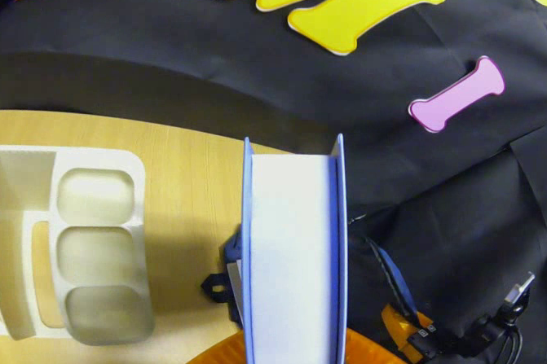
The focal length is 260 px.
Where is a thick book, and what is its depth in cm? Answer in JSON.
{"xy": [294, 291], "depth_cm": 10.1}
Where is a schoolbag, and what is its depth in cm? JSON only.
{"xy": [224, 274], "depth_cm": 45.6}
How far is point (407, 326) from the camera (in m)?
0.33
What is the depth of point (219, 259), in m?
0.47
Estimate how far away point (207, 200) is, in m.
0.50
